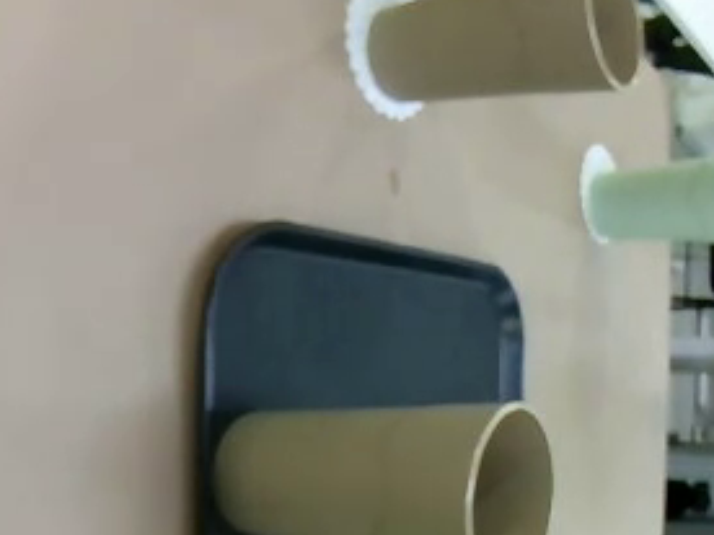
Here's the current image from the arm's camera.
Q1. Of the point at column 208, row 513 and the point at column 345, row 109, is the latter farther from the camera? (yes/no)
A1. Yes.

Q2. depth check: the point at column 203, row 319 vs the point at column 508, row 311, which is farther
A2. The point at column 508, row 311.

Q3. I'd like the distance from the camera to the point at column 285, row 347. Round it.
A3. 52 centimeters.

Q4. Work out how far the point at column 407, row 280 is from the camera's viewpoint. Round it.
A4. 62 centimeters.

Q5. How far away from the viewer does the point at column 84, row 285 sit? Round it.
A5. 41 centimeters.

